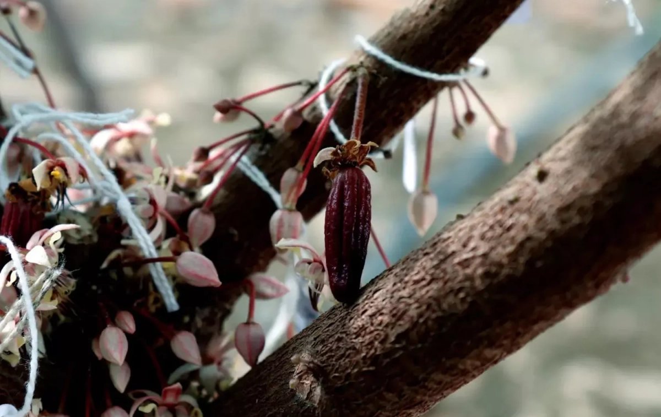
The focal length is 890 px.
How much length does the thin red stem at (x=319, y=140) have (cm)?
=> 2.0 centimeters, roughly.
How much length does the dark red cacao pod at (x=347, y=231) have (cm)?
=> 2.0 centimeters, roughly.
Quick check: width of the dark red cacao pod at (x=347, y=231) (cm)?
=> The dark red cacao pod at (x=347, y=231): about 0.7 centimeters.
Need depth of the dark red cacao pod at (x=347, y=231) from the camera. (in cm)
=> Around 13.5 centimeters.
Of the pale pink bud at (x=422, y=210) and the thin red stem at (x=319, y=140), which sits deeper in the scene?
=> The pale pink bud is more distant.
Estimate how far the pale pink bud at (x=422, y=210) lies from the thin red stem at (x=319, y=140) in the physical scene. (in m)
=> approx 0.038 meters
